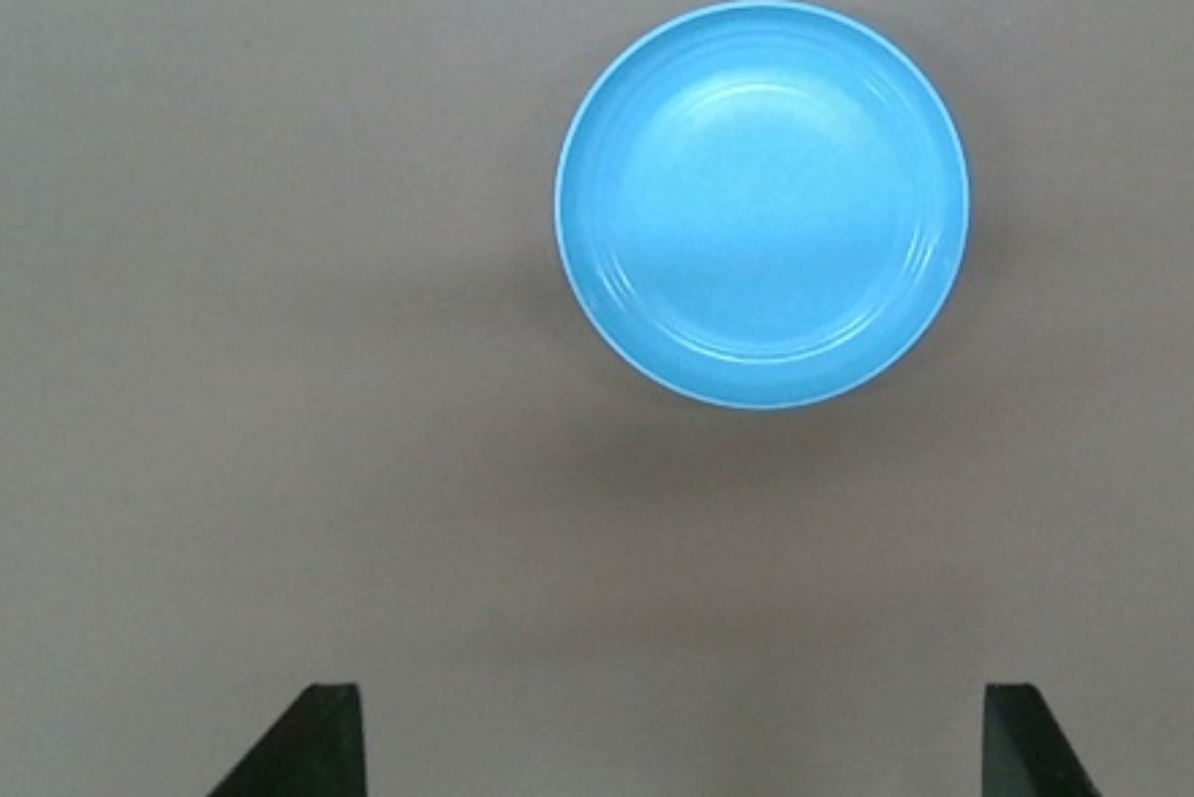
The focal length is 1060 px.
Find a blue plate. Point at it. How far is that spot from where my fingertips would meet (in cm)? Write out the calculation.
Where the fingertips would meet: pixel (676, 706), depth ~ 16.4 cm
Blue plate: pixel (762, 202), depth ~ 52.1 cm
Forward = object depth - fingertip depth = 52.1 - 16.4 = 35.7 cm
Right of the fingertips ~ 2.0 cm
Down from the fingertips ~ -11.4 cm
Distance = sqrt(forward**2 + right**2 + down**2) = sqrt(35.7**2 + 2.0**2 + (-11.4)**2) = 37.5 cm
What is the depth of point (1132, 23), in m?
0.508
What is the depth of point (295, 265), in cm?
52.9
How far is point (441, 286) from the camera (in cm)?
53.3
